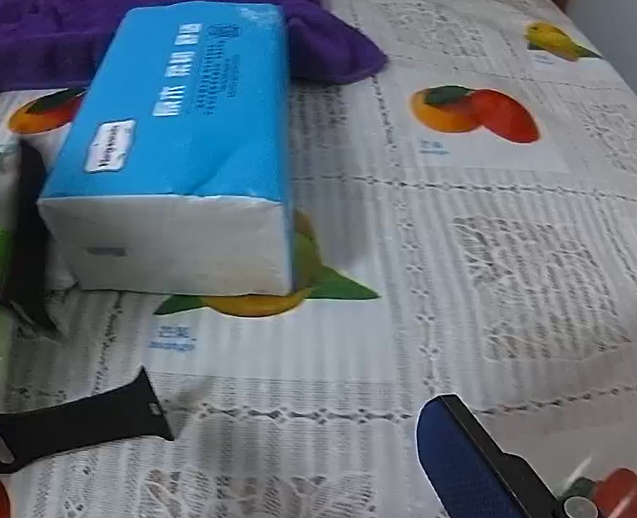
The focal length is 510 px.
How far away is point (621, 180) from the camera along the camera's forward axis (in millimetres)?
274

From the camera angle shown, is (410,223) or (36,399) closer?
(36,399)

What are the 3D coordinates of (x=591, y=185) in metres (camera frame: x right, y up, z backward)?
(0.162, 0.040, -0.267)

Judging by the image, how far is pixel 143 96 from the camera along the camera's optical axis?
19.0 centimetres

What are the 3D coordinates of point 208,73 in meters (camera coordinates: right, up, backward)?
(-0.043, 0.077, -0.201)

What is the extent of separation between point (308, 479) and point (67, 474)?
0.082 metres

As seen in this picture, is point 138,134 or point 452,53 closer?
point 138,134

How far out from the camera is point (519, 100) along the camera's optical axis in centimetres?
31.4

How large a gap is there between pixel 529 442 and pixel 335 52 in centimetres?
23.5

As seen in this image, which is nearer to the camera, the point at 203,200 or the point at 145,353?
the point at 203,200

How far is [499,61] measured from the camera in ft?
1.138

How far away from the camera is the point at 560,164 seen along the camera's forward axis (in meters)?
0.276

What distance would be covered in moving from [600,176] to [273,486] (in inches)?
9.85

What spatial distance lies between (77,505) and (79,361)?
5.7 centimetres

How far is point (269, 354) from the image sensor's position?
7.41 inches

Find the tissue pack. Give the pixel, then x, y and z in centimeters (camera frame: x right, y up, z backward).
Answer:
[181,148], at (-4.7, 3.9, -17.2)

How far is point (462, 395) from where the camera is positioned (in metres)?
0.185

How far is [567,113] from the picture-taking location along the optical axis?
0.313 metres
